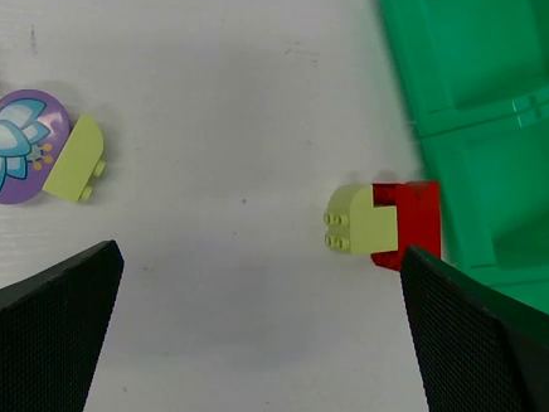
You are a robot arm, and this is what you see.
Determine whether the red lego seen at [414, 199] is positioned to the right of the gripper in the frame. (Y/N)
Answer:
Y
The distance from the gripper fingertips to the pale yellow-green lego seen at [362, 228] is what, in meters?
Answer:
approx. 0.201m
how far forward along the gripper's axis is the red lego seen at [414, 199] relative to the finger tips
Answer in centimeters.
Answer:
approx. 14.0cm
